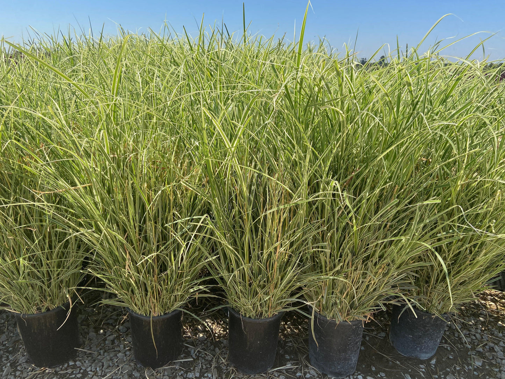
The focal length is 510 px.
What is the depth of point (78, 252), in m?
1.520
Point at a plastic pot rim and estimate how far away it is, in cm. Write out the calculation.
Location: (338, 322)
Opposite edges: (314, 315), (364, 324)
Size in the image = √((364 - 314)² + (324 - 315)²) = 51 px
Real size ≈ 15.3 cm
Depth = focal length × real size / size in the image = 510 × 15.3 / 51 = 153.0 cm
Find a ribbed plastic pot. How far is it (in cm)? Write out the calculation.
Location: (50, 335)
Opposite edges: (24, 345), (77, 325)
Size in the image = √((77 - 24)² + (345 - 325)²) = 57 px
Real size ≈ 17.9 cm
Depth = focal length × real size / size in the image = 510 × 17.9 / 57 = 160.2 cm
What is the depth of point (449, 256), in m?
1.530
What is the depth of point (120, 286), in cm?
148.9
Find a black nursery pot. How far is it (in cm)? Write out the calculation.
Location: (252, 342)
Opposite edges: (251, 373), (253, 318)
Size in the image = √((253 - 251)² + (373 - 318)²) = 55 px
Real size ≈ 16.7 cm
Depth = focal length × real size / size in the image = 510 × 16.7 / 55 = 154.9 cm
